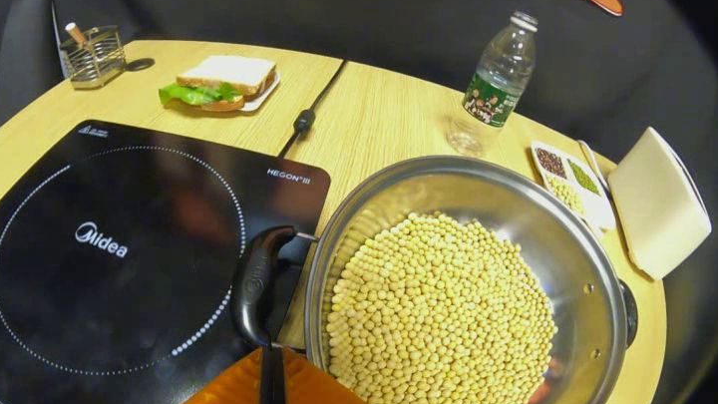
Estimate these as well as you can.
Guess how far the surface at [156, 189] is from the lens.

19.3 cm

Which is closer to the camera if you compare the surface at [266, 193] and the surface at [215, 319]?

the surface at [215, 319]

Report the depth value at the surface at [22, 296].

10.7 cm

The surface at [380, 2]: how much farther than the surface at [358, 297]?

25.7 cm

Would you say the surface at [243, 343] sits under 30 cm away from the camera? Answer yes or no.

yes

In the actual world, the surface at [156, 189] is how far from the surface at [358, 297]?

16.9 cm

